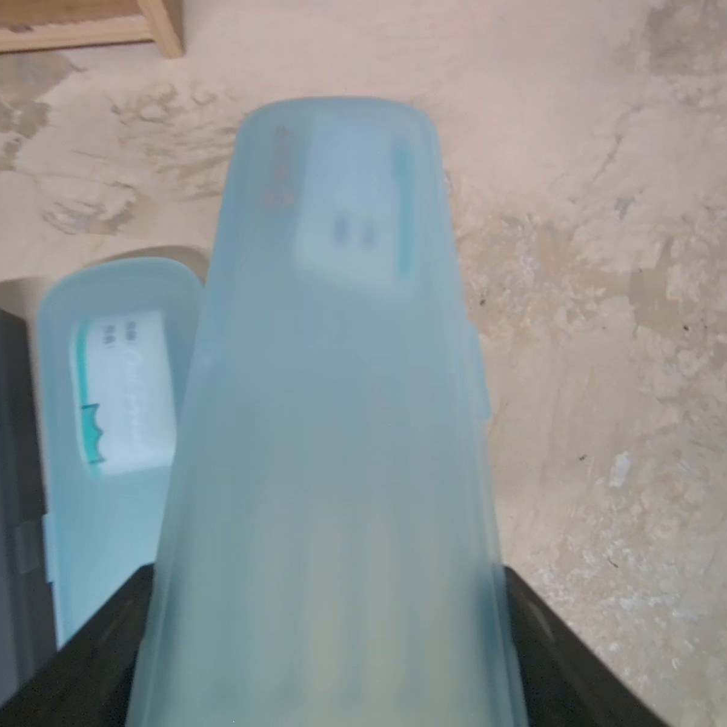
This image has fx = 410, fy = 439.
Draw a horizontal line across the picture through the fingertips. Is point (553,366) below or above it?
Point (553,366) appears above the fingertips in the picture.
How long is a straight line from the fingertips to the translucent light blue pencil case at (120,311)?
5.7 in in a straight line.
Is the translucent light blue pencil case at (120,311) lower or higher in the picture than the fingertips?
In the picture, the translucent light blue pencil case at (120,311) appears higher than the fingertips.
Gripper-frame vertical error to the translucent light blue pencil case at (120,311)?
Go 1.0 in up.
